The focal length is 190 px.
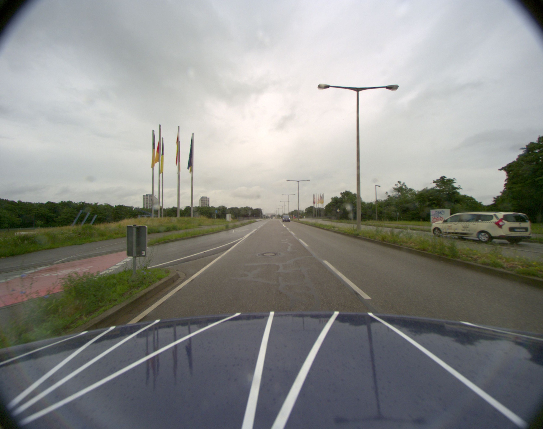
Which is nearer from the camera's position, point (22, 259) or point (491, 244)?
point (22, 259)

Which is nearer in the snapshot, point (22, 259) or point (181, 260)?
point (181, 260)

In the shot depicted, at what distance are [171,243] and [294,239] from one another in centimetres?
944

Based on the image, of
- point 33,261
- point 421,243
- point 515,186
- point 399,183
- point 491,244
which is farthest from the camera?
point 399,183

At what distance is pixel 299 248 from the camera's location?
9708mm

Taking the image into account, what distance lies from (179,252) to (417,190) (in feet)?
190

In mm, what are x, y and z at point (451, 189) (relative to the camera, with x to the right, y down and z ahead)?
(36961, -5652, 39379)

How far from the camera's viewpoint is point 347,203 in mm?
59764

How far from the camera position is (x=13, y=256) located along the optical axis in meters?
9.60

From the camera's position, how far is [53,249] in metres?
11.3

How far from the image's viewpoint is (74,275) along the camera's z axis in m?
6.58

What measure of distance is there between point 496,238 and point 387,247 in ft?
20.4

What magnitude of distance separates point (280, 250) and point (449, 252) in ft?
20.4

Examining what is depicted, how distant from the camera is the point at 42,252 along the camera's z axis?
10.8 meters

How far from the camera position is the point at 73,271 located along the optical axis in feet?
23.9

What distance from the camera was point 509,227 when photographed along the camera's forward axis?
29.7ft

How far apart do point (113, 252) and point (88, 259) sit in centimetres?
149

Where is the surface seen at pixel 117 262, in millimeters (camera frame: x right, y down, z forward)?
(-6768, 2007, 8330)

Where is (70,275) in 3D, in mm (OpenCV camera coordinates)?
(-6943, 2035, 6544)

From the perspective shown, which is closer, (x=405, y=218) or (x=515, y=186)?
(x=515, y=186)

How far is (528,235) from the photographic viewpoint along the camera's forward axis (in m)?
8.40

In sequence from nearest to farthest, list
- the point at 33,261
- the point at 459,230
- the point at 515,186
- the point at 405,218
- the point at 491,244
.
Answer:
the point at 33,261
the point at 491,244
the point at 459,230
the point at 515,186
the point at 405,218

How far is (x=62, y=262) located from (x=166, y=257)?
542 cm
